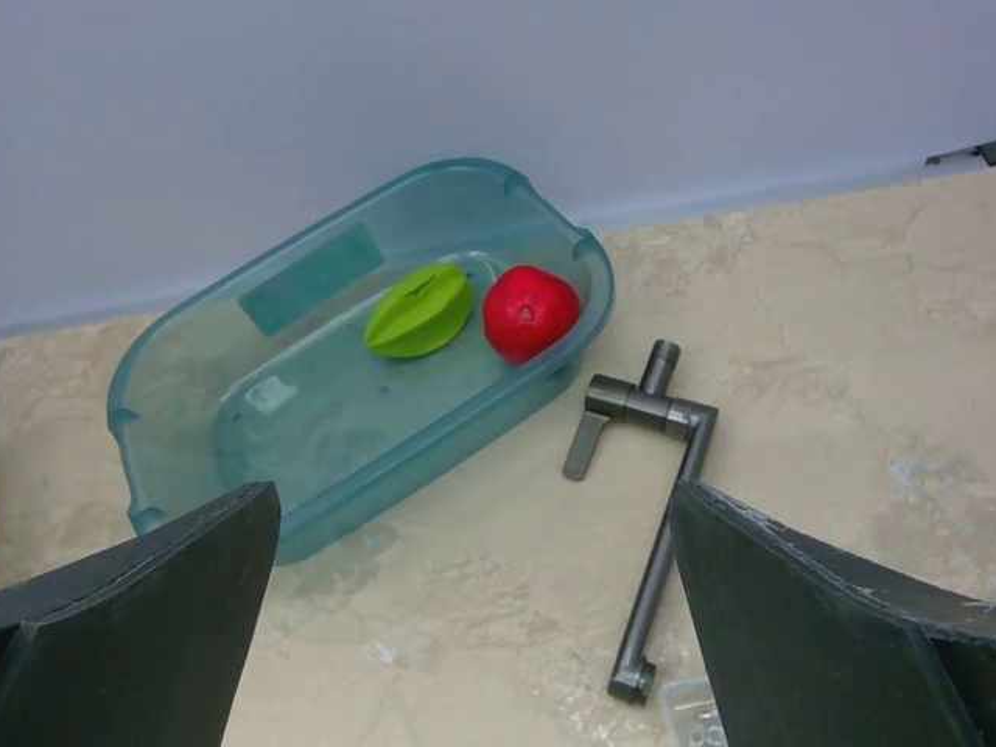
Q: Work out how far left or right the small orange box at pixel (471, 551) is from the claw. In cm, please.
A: Small orange box not found
Q: Where in the image can you see a teal tub?
A: (274, 420)
Q: Can the camera see the green ridged fruit right now?
A: Yes
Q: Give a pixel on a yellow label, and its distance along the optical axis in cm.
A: Can't see any yellow label
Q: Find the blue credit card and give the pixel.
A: No blue credit card visible
Q: Tell me the gap between the fingertips and the red round fruit. In cm, please. Just the number.
A: 33.1
Q: Give the pixel coordinates of the grey metal crank.
A: (649, 599)
